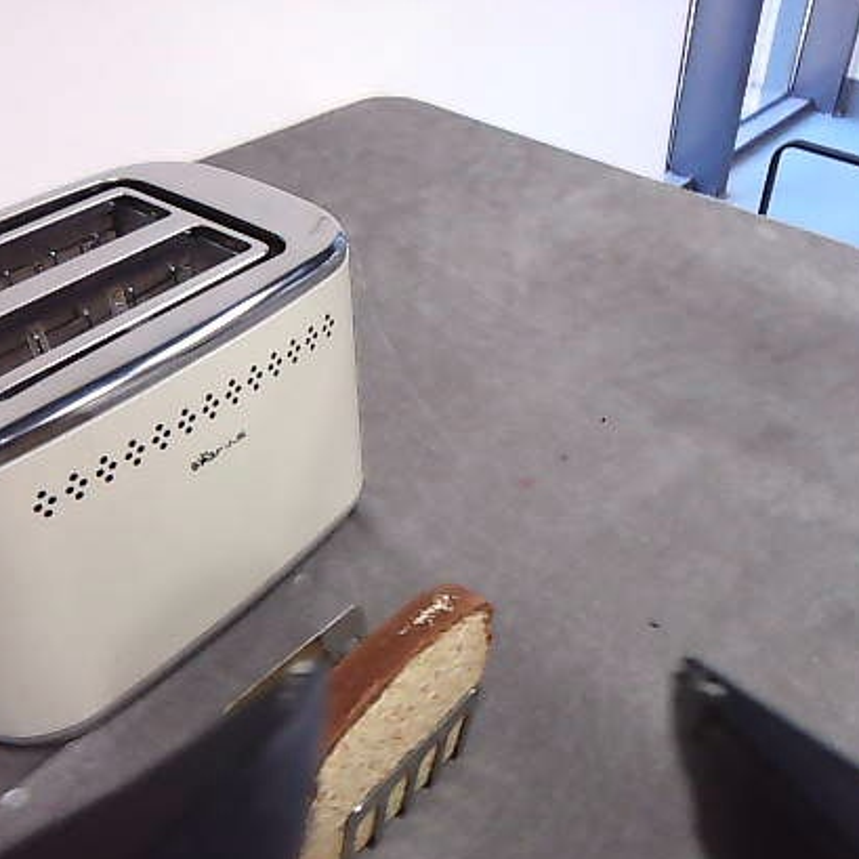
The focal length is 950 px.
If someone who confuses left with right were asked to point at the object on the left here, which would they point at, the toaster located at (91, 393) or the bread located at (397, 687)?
The bread.

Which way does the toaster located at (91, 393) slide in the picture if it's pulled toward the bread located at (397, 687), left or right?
Right.

